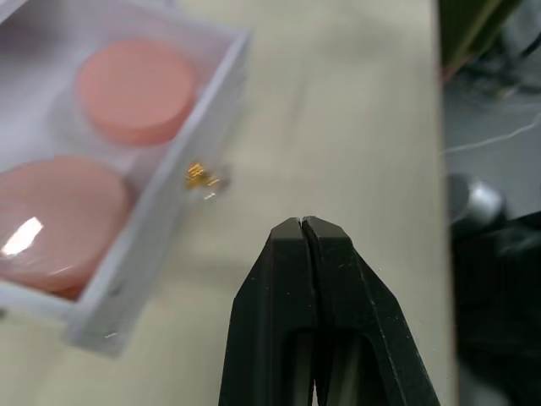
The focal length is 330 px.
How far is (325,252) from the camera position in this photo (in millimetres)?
71

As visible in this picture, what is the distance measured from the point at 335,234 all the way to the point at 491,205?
1.430 feet

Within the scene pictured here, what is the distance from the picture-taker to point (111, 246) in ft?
0.384

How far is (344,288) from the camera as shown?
0.064 metres

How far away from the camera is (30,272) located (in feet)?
0.355

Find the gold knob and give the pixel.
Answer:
(200,178)

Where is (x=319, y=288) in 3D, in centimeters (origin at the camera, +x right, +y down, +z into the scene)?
(1.0, 1.7, 6.5)

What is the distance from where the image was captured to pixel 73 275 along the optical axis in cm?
11.2

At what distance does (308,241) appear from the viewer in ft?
0.258

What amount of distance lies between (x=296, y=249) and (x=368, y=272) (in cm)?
1.6

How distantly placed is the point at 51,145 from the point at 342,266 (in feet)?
0.533

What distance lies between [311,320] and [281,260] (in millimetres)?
14

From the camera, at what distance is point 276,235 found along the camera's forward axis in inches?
3.02

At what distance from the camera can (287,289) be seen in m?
0.062

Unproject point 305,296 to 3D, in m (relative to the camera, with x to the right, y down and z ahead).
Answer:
(0.007, 0.017, 0.061)
